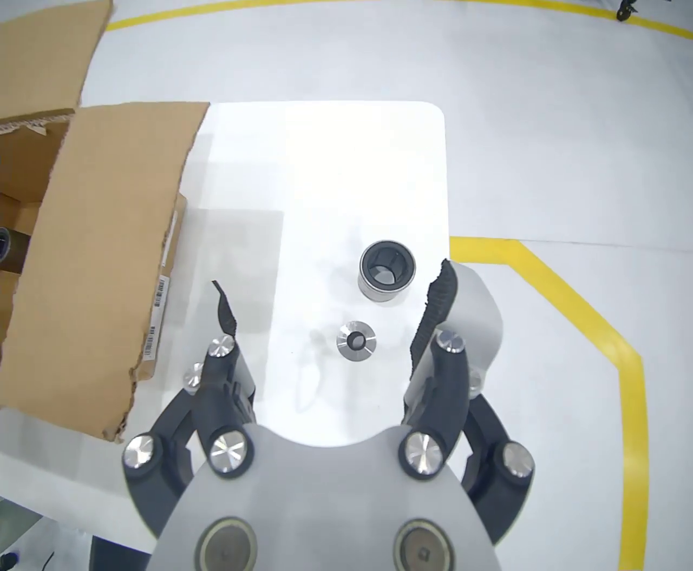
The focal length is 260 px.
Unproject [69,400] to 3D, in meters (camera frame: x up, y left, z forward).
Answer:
(-0.073, 0.154, 0.137)

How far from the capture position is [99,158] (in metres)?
0.177

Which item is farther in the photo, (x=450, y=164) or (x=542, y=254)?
(x=450, y=164)

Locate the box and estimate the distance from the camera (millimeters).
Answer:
[108,227], 162 millimeters

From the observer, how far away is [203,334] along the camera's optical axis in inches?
3.67

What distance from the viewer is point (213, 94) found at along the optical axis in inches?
47.74

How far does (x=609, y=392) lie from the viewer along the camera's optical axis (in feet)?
2.435

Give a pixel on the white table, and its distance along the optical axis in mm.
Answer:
(336, 163), 346 mm

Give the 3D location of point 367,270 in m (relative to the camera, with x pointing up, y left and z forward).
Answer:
(0.004, -0.028, 0.239)

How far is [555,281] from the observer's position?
0.843 metres

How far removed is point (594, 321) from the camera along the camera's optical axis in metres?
0.798

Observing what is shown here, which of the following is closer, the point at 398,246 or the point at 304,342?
the point at 398,246

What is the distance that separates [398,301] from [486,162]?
995 mm

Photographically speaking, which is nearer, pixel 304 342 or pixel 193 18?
pixel 304 342

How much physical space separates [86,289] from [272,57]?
5.131 ft

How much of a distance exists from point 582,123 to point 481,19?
762mm

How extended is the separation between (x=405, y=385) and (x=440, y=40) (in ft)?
5.312

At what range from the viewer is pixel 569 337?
31.31 inches

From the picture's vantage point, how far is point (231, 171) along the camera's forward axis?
358mm

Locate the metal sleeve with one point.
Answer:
[387, 268]
